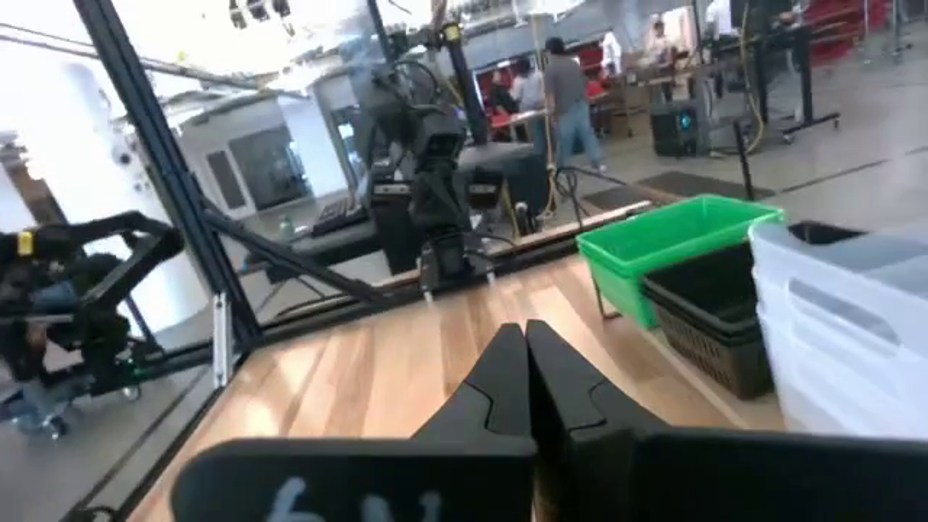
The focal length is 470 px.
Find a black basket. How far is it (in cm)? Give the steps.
Pixel: (701, 292)
Edge pixels: (692, 258), (734, 394)
Apparent span = sqrt((734 - 692)^2 + (394 - 258)^2) = 142 px
Physical span ≈ 11.2 cm
Depth = focal length * physical span / apparent span = 470 * 11.2 / 142 = 37.1 cm
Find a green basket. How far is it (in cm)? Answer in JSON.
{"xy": [616, 261], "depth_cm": 42.0}
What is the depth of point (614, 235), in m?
0.498
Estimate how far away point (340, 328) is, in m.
0.756
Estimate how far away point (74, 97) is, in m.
3.025
